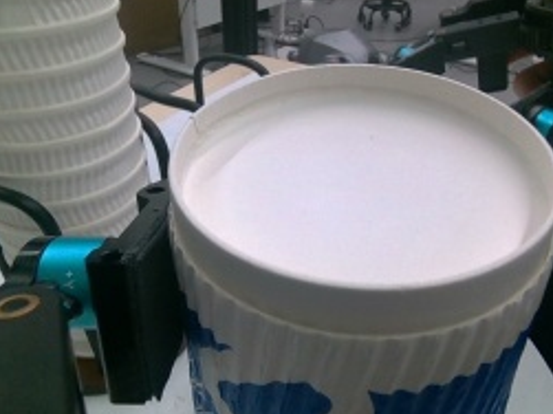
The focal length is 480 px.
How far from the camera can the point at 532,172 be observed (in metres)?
0.08

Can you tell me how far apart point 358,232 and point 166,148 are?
199 millimetres

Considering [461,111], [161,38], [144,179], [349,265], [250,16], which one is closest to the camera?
[349,265]

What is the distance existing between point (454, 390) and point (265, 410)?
0.03 m

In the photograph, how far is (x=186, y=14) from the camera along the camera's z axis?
2.25 metres

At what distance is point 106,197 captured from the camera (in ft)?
0.74

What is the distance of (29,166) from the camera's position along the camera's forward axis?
204 millimetres

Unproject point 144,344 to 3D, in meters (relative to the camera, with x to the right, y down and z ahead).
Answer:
(-0.022, 0.023, 0.080)

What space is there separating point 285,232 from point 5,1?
0.16 m

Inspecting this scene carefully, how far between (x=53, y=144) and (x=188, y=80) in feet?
7.56

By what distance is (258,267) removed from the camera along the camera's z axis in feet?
0.20

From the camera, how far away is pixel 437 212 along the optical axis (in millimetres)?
73

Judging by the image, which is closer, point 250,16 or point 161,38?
point 250,16

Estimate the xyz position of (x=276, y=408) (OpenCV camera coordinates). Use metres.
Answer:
(0.000, 0.031, 0.074)

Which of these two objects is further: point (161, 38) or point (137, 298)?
point (161, 38)

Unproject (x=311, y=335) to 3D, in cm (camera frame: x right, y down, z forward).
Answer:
(0.5, 1.7, 6.4)

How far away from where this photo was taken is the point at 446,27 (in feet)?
0.93

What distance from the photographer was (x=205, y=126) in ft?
0.29

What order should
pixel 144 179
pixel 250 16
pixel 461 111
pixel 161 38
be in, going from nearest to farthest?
pixel 461 111
pixel 144 179
pixel 250 16
pixel 161 38

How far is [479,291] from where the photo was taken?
61mm

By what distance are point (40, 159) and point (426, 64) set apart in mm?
216

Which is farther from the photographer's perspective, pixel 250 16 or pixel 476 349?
pixel 250 16
